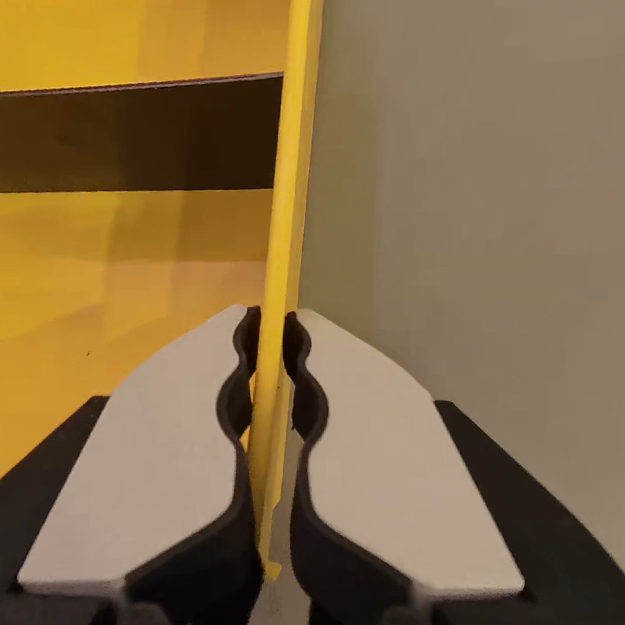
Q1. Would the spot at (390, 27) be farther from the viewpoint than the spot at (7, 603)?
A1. yes

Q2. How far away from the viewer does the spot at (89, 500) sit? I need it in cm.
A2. 6.9cm

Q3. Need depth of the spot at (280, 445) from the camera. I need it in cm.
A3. 16.6cm

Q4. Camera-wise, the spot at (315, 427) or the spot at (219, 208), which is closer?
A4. the spot at (315, 427)

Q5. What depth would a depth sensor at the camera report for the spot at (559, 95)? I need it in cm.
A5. 23.0cm

